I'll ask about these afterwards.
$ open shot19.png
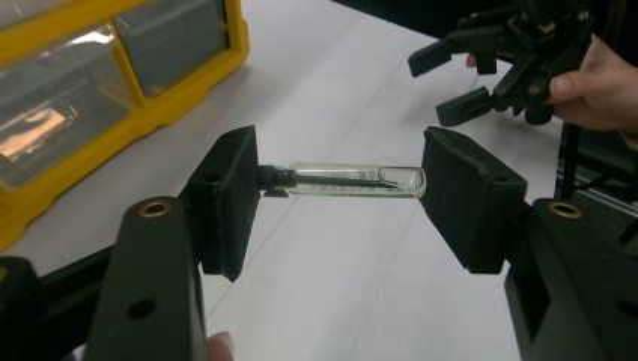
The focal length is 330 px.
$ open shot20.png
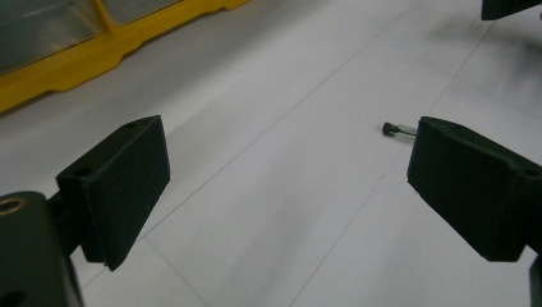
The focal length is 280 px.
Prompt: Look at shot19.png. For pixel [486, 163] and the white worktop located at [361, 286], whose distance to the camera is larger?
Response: Looks like the white worktop located at [361, 286].

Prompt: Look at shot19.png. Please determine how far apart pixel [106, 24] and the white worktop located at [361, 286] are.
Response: Just about 0.259 m.

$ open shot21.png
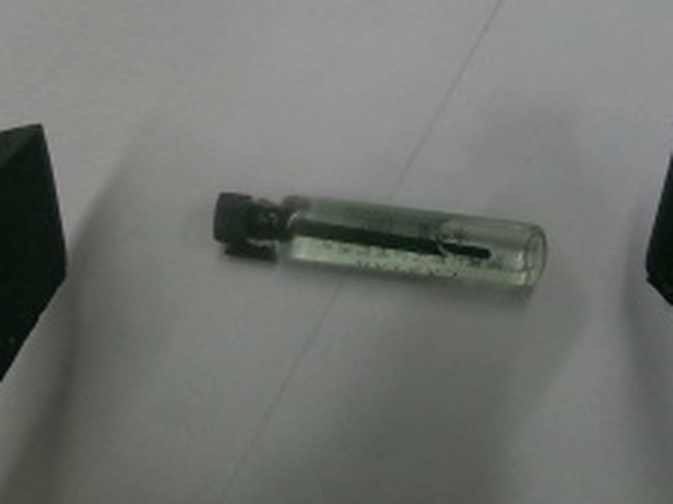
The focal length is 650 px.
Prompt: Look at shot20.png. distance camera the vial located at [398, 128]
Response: About 0.231 m.

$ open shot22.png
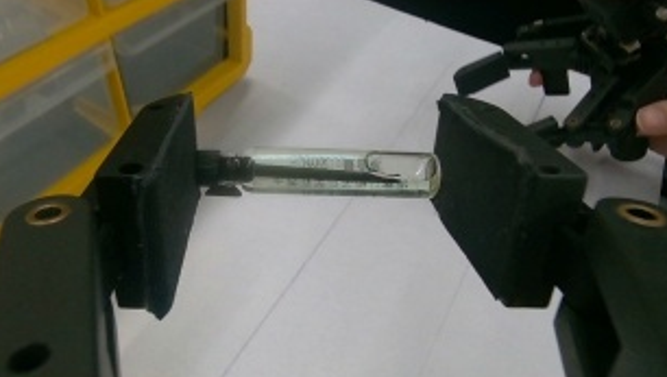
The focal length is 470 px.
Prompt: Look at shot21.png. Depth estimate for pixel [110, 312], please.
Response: Maybe 0.105 m.

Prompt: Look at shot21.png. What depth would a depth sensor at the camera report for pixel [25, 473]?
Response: Close to 0.099 m.

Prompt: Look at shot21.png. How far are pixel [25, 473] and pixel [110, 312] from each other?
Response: About 0.027 m.

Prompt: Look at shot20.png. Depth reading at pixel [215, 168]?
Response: 0.203 m.

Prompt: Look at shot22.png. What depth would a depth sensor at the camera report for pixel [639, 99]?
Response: Roughly 0.308 m from the viewpoint.

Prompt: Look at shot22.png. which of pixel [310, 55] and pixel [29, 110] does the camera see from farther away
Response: Pixel [310, 55] is more distant.

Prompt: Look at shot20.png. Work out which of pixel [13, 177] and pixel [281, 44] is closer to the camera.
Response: I'd say pixel [13, 177].

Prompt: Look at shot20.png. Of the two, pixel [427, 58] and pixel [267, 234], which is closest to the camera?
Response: Pretty sure it's pixel [267, 234].

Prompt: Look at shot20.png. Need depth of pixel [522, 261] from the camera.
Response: Somewhere near 0.182 m.

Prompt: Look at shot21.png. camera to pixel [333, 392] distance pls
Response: Maybe 0.106 m.

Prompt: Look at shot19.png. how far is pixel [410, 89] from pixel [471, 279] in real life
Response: ~0.229 m

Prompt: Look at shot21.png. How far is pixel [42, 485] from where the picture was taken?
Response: The camera is 0.099 m from pixel [42, 485].

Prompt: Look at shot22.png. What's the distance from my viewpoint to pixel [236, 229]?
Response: I'd say 0.325 m.

